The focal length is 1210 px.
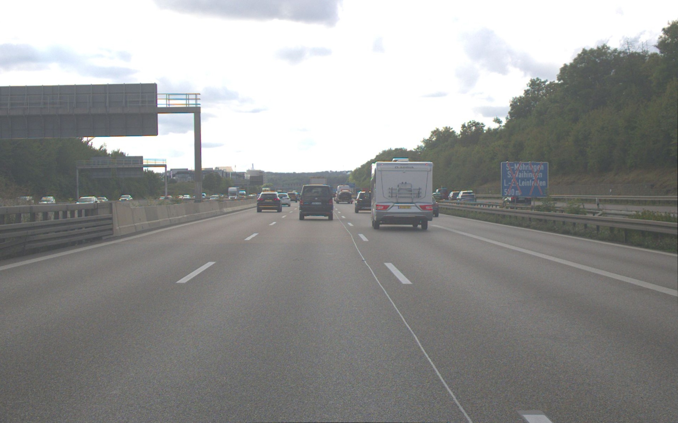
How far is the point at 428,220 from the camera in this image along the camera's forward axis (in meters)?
48.9

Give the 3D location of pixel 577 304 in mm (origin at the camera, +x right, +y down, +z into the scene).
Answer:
(3350, 1343, 16863)

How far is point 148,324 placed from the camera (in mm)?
13813

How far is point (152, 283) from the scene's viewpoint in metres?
19.8

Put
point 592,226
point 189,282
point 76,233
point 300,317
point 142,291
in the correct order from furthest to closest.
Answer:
point 592,226 → point 76,233 → point 189,282 → point 142,291 → point 300,317

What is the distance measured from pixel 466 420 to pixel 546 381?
181 cm

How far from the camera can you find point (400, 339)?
12440mm

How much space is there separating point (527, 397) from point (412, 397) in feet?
2.80

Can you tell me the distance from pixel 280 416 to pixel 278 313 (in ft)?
22.7

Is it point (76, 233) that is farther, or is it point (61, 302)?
point (76, 233)

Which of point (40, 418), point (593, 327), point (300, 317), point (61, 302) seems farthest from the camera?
point (61, 302)

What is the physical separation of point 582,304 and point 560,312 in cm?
130

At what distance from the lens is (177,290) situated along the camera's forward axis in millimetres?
18191

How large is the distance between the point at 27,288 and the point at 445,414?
11.5 metres

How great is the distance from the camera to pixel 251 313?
1500cm

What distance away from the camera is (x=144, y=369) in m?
10.4

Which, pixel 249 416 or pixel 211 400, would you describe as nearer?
pixel 249 416

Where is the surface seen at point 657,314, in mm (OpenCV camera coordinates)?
(3977, 1329, 15002)

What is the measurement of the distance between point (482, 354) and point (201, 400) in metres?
3.31

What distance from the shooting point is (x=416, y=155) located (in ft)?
160

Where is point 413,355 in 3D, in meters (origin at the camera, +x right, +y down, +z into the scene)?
(0.72, 1.39, 11.37)

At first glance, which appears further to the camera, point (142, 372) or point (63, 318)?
point (63, 318)

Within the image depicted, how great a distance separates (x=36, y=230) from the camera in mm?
28918
